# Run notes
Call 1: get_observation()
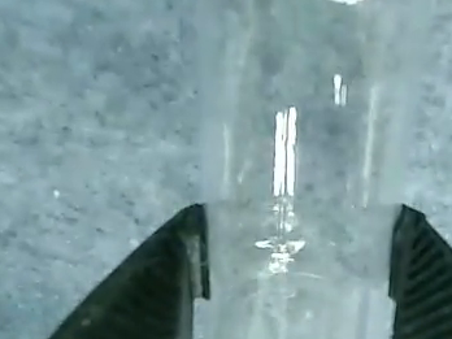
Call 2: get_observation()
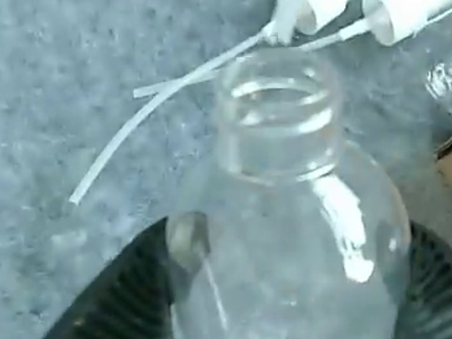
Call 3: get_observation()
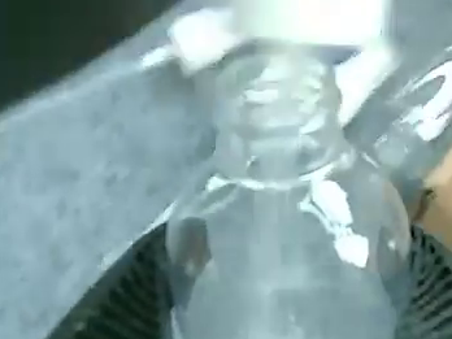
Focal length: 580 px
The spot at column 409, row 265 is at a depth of 0.108 m.
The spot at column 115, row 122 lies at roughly 0.260 m from the camera.
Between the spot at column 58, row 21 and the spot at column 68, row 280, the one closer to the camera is the spot at column 58, row 21.
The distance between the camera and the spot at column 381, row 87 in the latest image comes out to 0.247 m.
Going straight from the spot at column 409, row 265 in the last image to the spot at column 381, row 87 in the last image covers 0.153 m.
